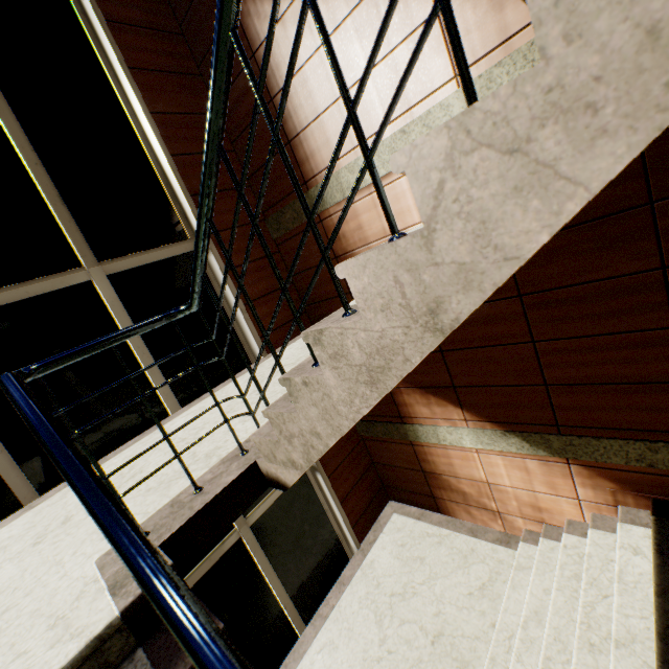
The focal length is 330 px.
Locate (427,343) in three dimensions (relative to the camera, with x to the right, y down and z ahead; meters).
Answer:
(0.24, 0.02, 0.88)

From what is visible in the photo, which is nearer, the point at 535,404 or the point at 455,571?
the point at 535,404

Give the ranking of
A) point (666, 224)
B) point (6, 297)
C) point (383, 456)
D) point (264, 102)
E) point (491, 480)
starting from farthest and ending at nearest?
point (383, 456), point (491, 480), point (6, 297), point (666, 224), point (264, 102)

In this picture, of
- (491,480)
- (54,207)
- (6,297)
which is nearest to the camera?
(6,297)

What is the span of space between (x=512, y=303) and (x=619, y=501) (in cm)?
240

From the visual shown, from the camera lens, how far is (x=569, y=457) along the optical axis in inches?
142

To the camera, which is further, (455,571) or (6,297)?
(455,571)

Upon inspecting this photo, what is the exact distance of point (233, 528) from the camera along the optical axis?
4.22 m

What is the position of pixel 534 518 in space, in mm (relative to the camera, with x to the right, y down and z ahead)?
(2560, 2359, 4277)

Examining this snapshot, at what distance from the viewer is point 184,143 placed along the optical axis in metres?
4.23

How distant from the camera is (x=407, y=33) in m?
2.90

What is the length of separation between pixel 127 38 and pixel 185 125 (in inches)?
40.2

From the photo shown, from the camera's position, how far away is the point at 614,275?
8.98ft

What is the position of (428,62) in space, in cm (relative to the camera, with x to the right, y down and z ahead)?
(81, -236, 289)

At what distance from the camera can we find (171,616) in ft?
2.20

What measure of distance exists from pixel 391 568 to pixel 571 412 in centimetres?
337

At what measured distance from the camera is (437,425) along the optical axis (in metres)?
4.59

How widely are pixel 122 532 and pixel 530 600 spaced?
440 cm

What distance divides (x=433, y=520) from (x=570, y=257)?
14.4 feet

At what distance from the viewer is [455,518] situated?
519 centimetres

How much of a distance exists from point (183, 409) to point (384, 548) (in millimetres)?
3799

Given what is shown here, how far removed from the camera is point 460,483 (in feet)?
15.8

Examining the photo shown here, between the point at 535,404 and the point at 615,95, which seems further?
the point at 535,404
